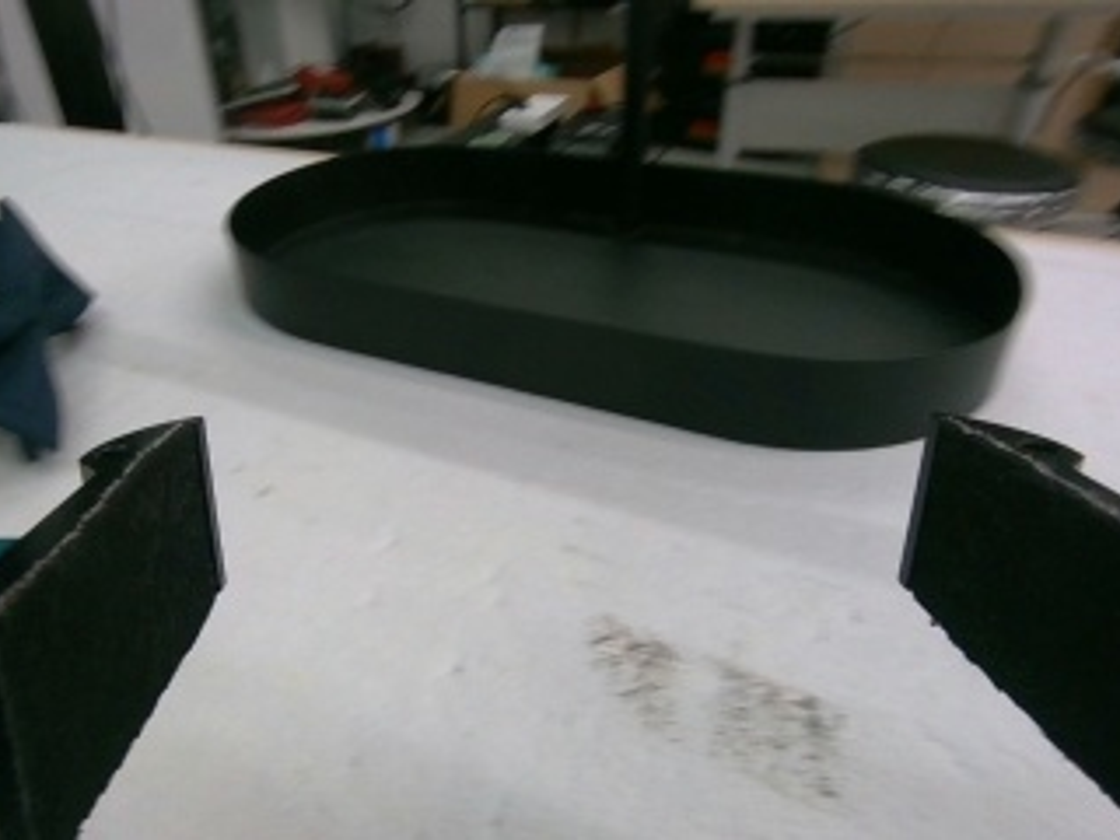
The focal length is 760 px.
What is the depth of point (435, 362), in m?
0.25
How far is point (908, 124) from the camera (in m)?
1.65
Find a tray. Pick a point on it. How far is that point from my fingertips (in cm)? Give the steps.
Where the fingertips would meet: at (538, 463), depth ≈ 11.2 cm
Tray: at (614, 376), depth ≈ 22.6 cm
Forward = object depth − fingertip depth = 22.6 − 11.2 = 11.4 cm
Right of the fingertips ≈ 3.1 cm
Down from the fingertips ≈ -1.9 cm
Total distance = √(forward² + right² + down²) = √(11.4² + 3.1² + (-1.9)²) = 12.0 cm
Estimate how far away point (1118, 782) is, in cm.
6.7
